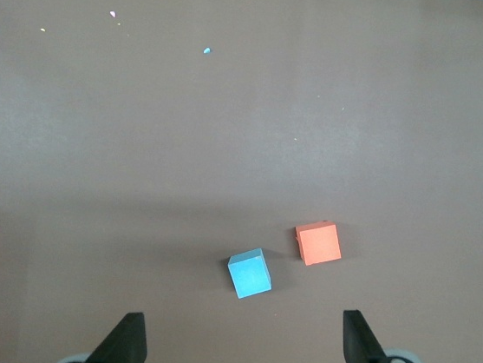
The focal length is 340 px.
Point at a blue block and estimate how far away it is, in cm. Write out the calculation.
Position in the image: (250, 274)
Opposite edges: (231, 279), (268, 268)
Size in the image = sqrt((268 - 231)**2 + (279 - 268)**2) = 39 px
Actual size ~ 6.4 cm
Depth = focal length * actual size / size in the image = 340 * 6.4 / 39 = 55.8 cm
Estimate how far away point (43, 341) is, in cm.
62.2
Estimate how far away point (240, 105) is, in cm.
60.1
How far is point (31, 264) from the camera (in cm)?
61.2
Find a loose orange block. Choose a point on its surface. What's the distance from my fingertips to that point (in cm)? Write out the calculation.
Where the fingertips would meet: pixel (245, 315), depth ~ 16.4 cm
Loose orange block: pixel (317, 242), depth ~ 56.1 cm
Forward = object depth - fingertip depth = 56.1 - 16.4 = 39.7 cm
Right of the fingertips ~ 9.5 cm
Down from the fingertips ~ 2.3 cm
Straight-line distance = sqrt(forward**2 + right**2 + down**2) = sqrt(39.7**2 + 9.5**2 + 2.3**2) = 40.9 cm
